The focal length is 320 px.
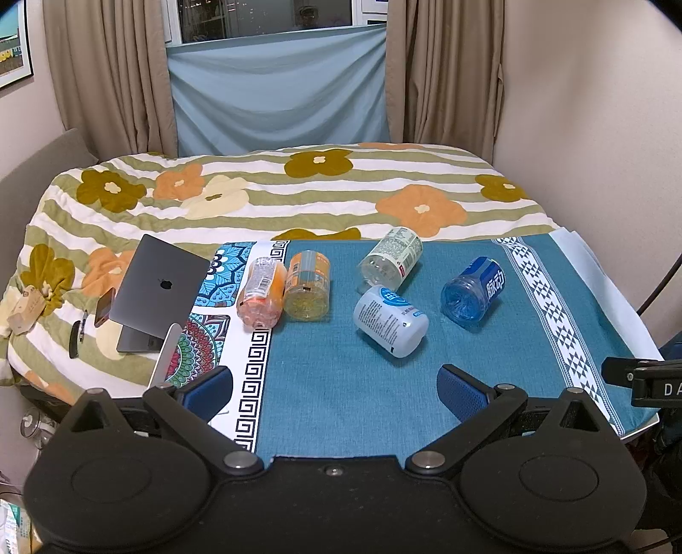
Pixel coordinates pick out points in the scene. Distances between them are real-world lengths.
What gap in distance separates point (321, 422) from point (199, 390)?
243 millimetres

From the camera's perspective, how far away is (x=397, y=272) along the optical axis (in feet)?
1.37

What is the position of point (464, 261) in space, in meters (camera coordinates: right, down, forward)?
(0.216, -0.057, 0.499)

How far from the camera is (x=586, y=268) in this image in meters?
0.44

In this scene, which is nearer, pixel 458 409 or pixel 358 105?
pixel 458 409

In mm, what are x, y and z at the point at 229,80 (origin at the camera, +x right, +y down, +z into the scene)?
(-528, -1073, 1257)

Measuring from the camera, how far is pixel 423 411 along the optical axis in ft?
1.07

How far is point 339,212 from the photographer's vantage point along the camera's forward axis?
94.5 cm

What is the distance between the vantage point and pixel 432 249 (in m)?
0.52

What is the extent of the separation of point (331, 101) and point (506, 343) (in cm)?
149.1

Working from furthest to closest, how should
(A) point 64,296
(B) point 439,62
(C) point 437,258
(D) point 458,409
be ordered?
(B) point 439,62, (A) point 64,296, (C) point 437,258, (D) point 458,409

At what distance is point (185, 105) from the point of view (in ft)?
4.28

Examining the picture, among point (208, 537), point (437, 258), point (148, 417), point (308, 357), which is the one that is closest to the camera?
point (208, 537)

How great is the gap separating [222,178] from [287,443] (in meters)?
1.07

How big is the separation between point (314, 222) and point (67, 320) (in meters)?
0.80

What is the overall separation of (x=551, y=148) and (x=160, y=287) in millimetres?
1411

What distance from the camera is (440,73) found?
1.20m

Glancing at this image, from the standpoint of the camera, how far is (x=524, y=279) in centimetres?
46.5

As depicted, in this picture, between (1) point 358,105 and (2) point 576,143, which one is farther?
(1) point 358,105

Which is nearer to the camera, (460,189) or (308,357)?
(308,357)

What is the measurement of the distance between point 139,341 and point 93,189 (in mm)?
768

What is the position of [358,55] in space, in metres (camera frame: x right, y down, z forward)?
(0.113, -1.183, 1.236)

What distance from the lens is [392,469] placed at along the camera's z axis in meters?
0.06
